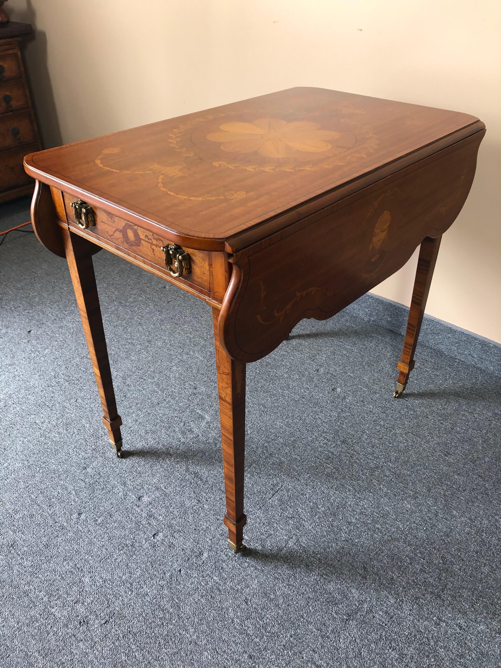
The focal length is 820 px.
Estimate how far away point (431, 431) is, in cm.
230.5
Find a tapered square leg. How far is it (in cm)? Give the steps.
Pixel: (232, 437)
Edge pixels: (216, 308), (238, 551)
Apparent size = √((238 - 216)² + (551 - 308)²) = 244 px
Actual size ≈ 52.6 cm
Distance from the camera = focal length × actual size / apparent size = 820 × 52.6 / 244 = 176.8 cm
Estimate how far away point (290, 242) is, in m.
1.578
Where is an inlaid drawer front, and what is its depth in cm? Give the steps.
Pixel: (139, 243)
Edge pixels: (64, 206), (208, 276)
Apparent size = √((208 - 64)² + (276 - 206)²) = 160 px
Actual size ≈ 32.3 cm
Distance from the camera = focal length × actual size / apparent size = 820 × 32.3 / 160 = 165.5 cm
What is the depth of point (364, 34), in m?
2.350
